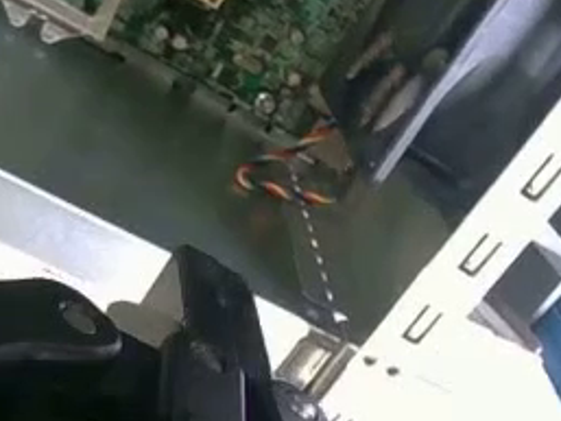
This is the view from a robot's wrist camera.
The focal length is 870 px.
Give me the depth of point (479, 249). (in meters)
0.209
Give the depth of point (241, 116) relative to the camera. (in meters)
0.359
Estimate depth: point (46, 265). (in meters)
0.217
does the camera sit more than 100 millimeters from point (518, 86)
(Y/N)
Y
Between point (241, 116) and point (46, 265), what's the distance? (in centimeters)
15.7
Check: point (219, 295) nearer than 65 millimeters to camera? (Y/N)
N
